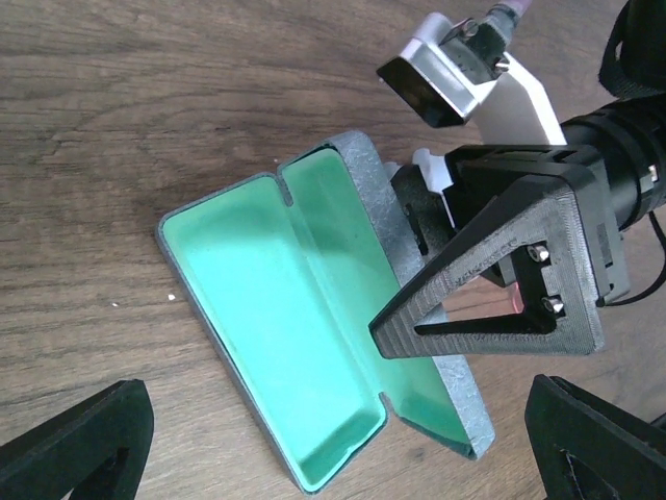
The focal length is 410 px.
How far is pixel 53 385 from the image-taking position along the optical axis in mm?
170

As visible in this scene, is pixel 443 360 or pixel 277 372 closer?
pixel 443 360

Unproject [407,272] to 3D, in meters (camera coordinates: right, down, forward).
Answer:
(0.028, 0.008, 0.166)

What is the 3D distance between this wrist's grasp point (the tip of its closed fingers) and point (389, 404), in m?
0.16

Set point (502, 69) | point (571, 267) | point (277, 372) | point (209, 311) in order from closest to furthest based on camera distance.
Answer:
point (571, 267), point (502, 69), point (209, 311), point (277, 372)

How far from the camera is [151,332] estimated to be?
191 mm

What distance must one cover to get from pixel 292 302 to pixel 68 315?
10.5cm

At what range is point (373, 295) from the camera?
0.625 ft

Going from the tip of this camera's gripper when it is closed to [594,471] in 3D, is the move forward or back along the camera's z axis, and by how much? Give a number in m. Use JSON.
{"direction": "back", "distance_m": 0.024}

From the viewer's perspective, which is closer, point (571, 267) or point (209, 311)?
point (571, 267)

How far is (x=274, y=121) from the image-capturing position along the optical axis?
23.0 centimetres

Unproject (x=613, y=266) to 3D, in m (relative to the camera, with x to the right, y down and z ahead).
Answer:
(0.099, 0.004, 0.144)

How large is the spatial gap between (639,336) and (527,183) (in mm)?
438

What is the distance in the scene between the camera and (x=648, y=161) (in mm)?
174

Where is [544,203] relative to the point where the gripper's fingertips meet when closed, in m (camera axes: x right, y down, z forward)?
(0.064, -0.050, 0.030)

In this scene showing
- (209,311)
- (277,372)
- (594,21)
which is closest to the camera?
(209,311)

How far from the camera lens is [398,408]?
0.23 meters

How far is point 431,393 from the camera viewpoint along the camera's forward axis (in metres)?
0.19

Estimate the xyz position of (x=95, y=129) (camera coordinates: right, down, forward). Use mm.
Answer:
(-110, -56, 183)

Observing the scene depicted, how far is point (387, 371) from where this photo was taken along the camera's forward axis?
0.22m

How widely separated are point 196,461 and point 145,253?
105 millimetres

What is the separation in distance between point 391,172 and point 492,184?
0.308 feet

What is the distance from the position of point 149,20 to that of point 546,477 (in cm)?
24.0

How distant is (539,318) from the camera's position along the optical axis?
0.15 metres

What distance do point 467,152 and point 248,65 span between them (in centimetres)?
12.9

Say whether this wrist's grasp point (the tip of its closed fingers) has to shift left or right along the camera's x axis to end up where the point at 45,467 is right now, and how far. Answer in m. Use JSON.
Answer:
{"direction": "left", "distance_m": 0.046}

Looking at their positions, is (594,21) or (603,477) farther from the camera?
(594,21)
